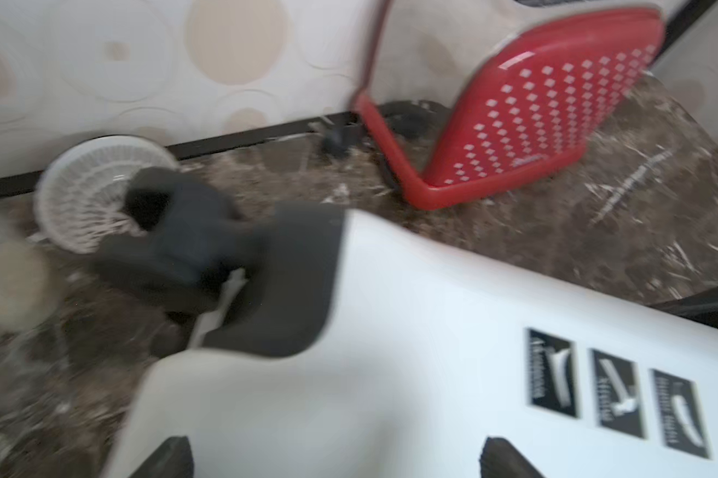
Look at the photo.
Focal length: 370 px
Q: in the gripper's frame, how should the end effector translate to align with the red polka-dot toaster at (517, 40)? Round it. Reply in plain English.
Answer:
Getting the TCP in line with the red polka-dot toaster takes 6 inches to the right and 4 inches up.
Determine if the end effector, advanced 4.8 inches along its pointing direction, would still be short of the red polka-dot toaster. Answer yes or no.
Answer:
yes
